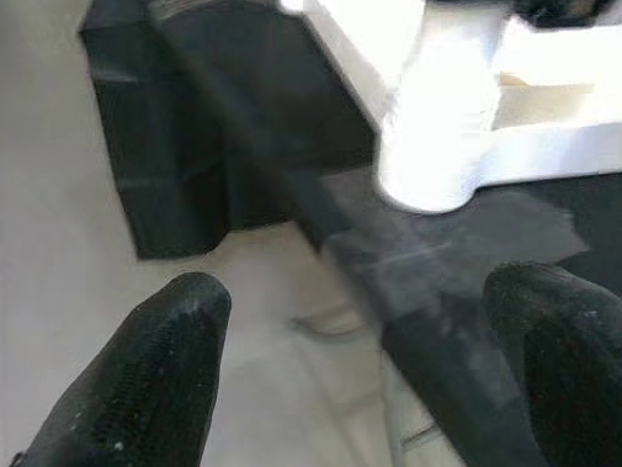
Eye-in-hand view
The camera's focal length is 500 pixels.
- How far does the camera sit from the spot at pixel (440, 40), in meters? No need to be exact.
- 0.22 meters
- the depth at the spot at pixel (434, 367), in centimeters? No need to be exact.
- 20 centimeters
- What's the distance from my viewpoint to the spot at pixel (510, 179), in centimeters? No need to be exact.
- 29 centimeters
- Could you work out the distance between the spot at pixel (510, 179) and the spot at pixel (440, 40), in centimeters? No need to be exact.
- 11 centimeters
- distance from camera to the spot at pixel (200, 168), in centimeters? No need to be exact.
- 91 centimeters
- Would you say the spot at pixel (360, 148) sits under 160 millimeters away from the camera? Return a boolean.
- false
